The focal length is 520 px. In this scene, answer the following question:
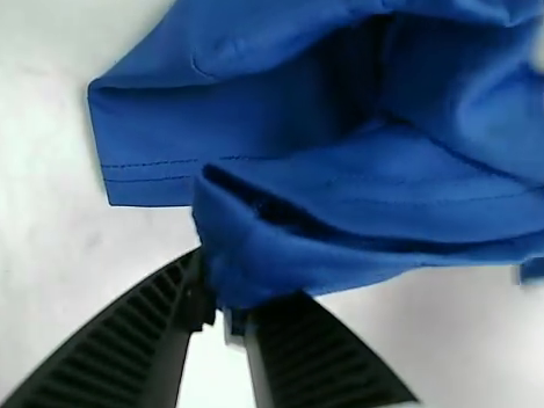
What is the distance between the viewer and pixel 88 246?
0.712ft

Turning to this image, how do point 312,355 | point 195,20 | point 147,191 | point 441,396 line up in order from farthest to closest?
point 441,396 → point 147,191 → point 195,20 → point 312,355

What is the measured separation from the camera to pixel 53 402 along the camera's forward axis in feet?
0.270

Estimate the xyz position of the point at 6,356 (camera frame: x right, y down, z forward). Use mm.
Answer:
(-120, 69, 234)

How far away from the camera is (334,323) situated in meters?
0.107

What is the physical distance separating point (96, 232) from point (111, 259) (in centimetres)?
1.4

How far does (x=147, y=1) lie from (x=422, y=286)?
0.163 m

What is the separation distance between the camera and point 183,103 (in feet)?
0.617

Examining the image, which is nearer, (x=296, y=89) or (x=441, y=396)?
(x=296, y=89)

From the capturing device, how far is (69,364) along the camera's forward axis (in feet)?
0.296

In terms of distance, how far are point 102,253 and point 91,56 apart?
0.081m

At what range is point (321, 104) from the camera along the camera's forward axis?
19.2cm

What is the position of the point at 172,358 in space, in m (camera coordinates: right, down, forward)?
(-0.020, 0.031, 0.104)

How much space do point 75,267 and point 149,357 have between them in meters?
0.138

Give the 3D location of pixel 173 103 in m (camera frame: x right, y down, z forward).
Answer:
(-0.036, -0.036, 0.187)

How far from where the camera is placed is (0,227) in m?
0.211

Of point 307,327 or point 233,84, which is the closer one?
point 307,327

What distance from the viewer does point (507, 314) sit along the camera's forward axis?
0.244 meters

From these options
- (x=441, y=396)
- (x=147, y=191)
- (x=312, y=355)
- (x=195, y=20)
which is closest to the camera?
(x=312, y=355)

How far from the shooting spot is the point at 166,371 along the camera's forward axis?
10.0cm

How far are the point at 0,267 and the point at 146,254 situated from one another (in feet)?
0.203

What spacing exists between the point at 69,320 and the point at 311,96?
144 mm

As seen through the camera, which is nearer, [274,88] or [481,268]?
[274,88]
